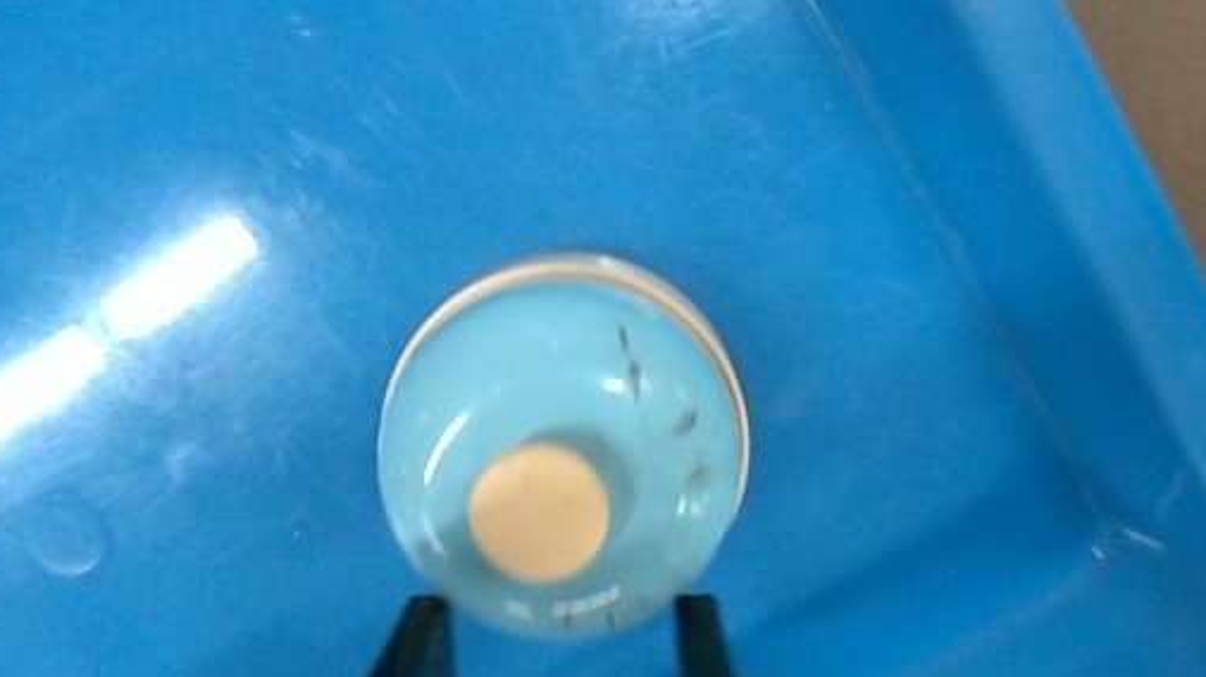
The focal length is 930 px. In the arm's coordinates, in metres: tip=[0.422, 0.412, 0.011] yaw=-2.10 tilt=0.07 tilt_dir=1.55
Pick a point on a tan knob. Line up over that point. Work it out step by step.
Tan knob: pixel (563, 480)
Where the gripper would land: (569, 600)
Gap right in the picture ≈ 0.004 m
Gap up in the picture ≈ 0.038 m
Picture right, in the arm's axes = (cos(yaw), sin(yaw)) = (cos(-2.10), sin(-2.10)) = (-0.505, -0.863)
Picture up, in the arm's axes = (-sin(yaw), cos(yaw)) = (0.863, -0.505)
Move = gap right × picture right + gap up × picture up = 0.004 × (-0.505, -0.863) + 0.038 × (0.863, -0.505) = (0.031, -0.023) m
Goal = tip + move = (0.422, 0.412) + (0.031, -0.023) = (0.453, 0.389) m
Length of the move = √(0.031² + (-0.023)²) = 0.039 m
Lined up already (within 0.02 m)? 0.039 ≥ 0.02, so no
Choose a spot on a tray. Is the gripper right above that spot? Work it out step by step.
Tray: pixel (997, 206)
Where the gripper would land: (569, 600)
Gap right in the picture ≈ 0.072 m
Gap up in the picture ≈ 0.077 m
Picture right, in the arm's axes = (cos(yaw), sin(yaw)) = (cos(-2.10), sin(-2.10)) = (-0.505, -0.863)
Picture up, in the arm's axes = (-sin(yaw), cos(yaw)) = (0.863, -0.505)
Move = gap right × picture right + gap up × picture up = 0.072 × (-0.505, -0.863) + 0.077 × (0.863, -0.505) = (0.030, -0.101) m
Goal = tip + move = (0.422, 0.412) + (0.030, -0.101) = (0.452, 0.311) m
Length of the move = √(0.030² + (-0.101)²) = 0.105 m
Lined up (within 0.02 m)? 0.105 ≥ 0.02, so no
